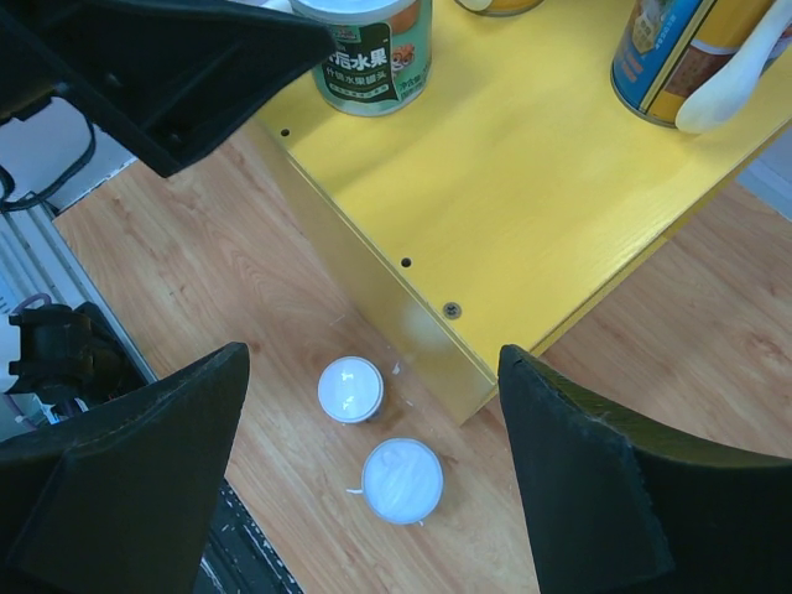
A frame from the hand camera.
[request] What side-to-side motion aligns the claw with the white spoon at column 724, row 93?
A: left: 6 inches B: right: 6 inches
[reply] B
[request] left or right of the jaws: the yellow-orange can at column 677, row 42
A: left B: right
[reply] B
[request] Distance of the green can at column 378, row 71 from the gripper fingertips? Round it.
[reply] 6 inches
